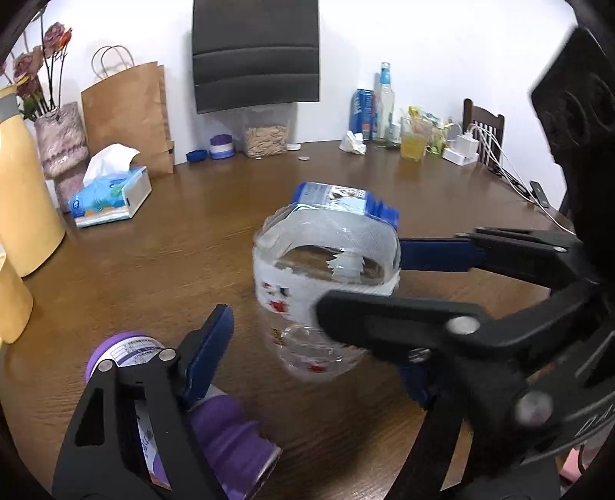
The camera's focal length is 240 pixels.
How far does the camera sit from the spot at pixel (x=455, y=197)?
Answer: 382 mm
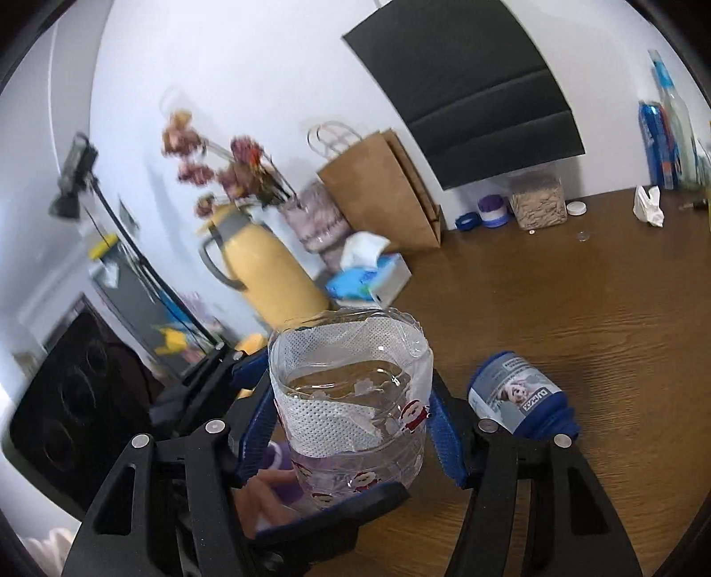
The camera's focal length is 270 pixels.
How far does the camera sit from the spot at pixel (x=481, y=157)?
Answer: 330 mm
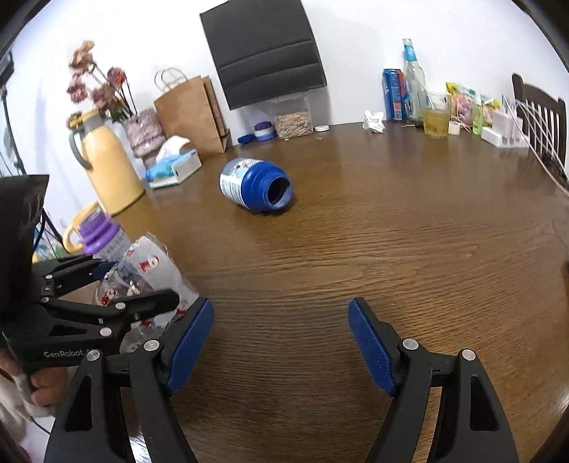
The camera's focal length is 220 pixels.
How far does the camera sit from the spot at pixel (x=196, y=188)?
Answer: 438 mm
